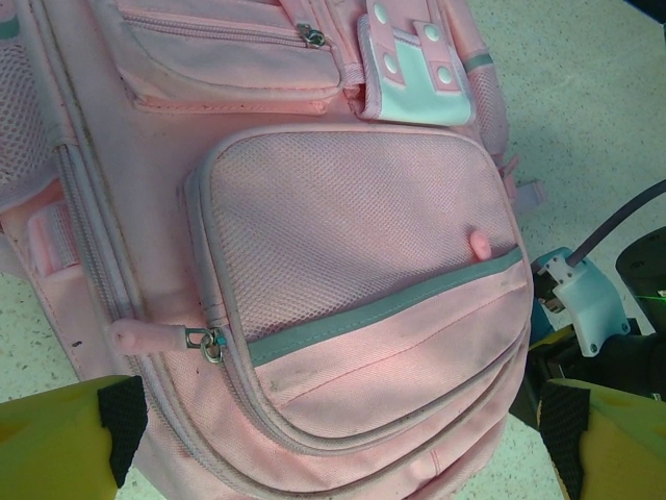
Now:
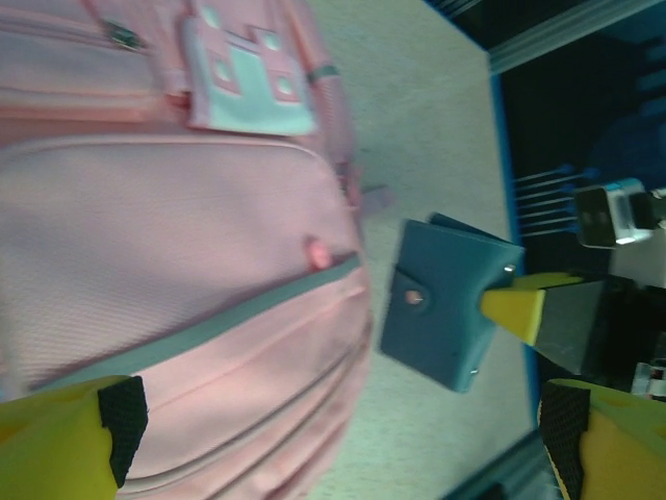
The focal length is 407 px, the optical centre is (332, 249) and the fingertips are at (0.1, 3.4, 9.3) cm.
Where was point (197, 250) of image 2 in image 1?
[370, 233]
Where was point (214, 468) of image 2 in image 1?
[385, 443]
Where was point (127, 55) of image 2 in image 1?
[315, 53]
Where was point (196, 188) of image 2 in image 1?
[369, 174]
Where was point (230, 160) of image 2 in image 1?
[397, 149]
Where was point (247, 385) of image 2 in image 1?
[416, 368]
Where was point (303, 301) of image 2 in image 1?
[467, 290]
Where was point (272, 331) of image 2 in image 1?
[438, 317]
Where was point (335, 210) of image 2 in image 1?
[495, 201]
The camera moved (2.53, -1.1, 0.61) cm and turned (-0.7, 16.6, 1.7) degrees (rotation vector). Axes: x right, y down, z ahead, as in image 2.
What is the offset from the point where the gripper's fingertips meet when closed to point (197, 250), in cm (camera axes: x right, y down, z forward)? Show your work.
In image 1: (370, 233)
Lens distortion: small
Without the rotation = (370, 233) rotated by (0.7, -16.6, -1.7) degrees = (250, 228)
Disparity in x = 250 − 197 = 53 px
Pixels from centre = 250 − 332 = -82 px
Depth = (focal length × move right − pixels from centre × move ahead) / disparity = (407 × 2.53 − (-82) × 0.61) / 53 = (1029.71 − (-50.02)) / 53 = 1079.73 / 53 = 20.4 cm
Right of the camera = (x − centre x) × depth / focal length = (197 − 332) × 20.4 / 407 = -6.8 cm
Down from the camera = (y − centre y) × depth / focal length = (250 − 249) × 20.4 / 407 = 0.1 cm
From the fingertips = (right, down, depth) − fingertips = (-6.8, 0.1, 20.4) − (0.1, 3.4, 9.3) = (-6.9, -3.3, 11.1) cm
Between the fingers? no
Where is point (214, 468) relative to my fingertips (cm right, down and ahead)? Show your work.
In image 1: (385, 443)
Lens distortion: small
Without the rotation = (385, 443) rotated by (0.7, -16.6, -1.7) degrees = (272, 437)
Disparity in x = 272 − 214 = 58 px
Pixels from centre = 272 − 332 = -60 px
Depth = (focal length × move right − pixels from centre × move ahead) / disparity = (407 × 2.53 − (-60) × 0.61) / 58 = (1029.71 − (-36.6)) / 58 = 1066.31 / 58 = 18.4 cm
Right of the camera = (x − centre x) × depth / focal length = (214 − 332) × 18.4 / 407 = -5.3 cm
Down from the camera = (y − centre y) × depth / focal length = (468 − 249) × 18.4 / 407 = 9.9 cm
From the fingertips = (right, down, depth) − fingertips = (-5.3, 9.9, 18.4) − (0.1, 3.4, 9.3) = (-5.4, 6.5, 9.1) cm
Between the fingers? no
